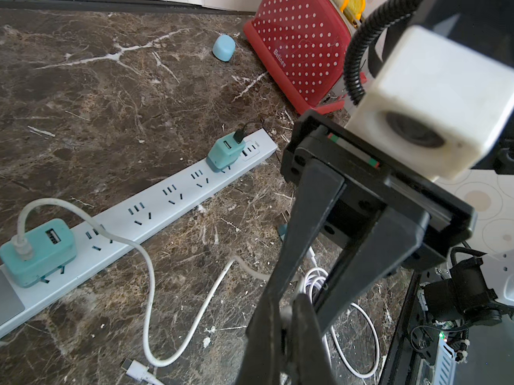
Please say if the teal charger @ 37,253 is on the left or right of the tool.
left
lateral offset of the power strip @ 154,214 from the gripper fingers?
14.6cm left
How far should the end effector advance along its axis to be level with the power strip @ 154,214?
17.7cm
how far till the fingertips are even with the teal charger @ 37,253
8.2cm
